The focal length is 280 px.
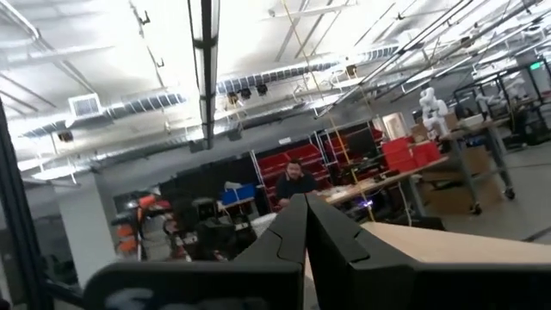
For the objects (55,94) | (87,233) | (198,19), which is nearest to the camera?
(198,19)

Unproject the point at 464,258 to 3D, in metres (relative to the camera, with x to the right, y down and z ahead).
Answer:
(0.208, 0.114, 0.305)

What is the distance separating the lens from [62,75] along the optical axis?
9.750 feet

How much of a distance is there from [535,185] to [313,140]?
2736 mm

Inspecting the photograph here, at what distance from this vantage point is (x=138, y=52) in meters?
2.979

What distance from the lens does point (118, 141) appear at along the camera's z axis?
420.2 cm

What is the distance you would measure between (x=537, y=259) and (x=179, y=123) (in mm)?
4574

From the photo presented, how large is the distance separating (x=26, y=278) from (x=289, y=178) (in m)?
2.607

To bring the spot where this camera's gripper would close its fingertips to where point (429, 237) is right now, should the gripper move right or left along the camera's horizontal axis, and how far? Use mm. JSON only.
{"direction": "right", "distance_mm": 208}

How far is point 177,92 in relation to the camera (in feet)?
11.936

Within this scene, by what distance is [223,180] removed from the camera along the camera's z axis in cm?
427.9

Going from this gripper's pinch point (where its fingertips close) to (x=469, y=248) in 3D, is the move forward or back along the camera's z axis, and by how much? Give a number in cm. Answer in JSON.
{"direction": "forward", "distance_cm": 21.3}

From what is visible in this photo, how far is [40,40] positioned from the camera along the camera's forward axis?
2442mm

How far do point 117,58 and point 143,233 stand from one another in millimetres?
1887

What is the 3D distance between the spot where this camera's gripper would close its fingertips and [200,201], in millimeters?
560

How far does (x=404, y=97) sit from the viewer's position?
4803mm

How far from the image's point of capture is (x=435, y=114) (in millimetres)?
2975

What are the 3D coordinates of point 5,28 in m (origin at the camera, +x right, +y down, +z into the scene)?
(-2.189, -1.029, 2.231)

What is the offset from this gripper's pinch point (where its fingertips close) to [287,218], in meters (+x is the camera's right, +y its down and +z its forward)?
(-0.008, -0.001, -0.029)

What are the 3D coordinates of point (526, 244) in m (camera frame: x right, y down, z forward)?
(0.262, 0.093, 0.289)

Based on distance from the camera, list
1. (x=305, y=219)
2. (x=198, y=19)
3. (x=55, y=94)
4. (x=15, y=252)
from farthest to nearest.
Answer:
1. (x=55, y=94)
2. (x=198, y=19)
3. (x=15, y=252)
4. (x=305, y=219)

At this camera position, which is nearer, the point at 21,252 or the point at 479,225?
the point at 21,252

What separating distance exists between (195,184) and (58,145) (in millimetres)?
1951

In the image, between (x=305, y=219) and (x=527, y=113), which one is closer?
(x=305, y=219)

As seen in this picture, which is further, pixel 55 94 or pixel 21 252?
pixel 55 94

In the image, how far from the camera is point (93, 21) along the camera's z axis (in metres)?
2.434

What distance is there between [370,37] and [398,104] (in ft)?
4.173
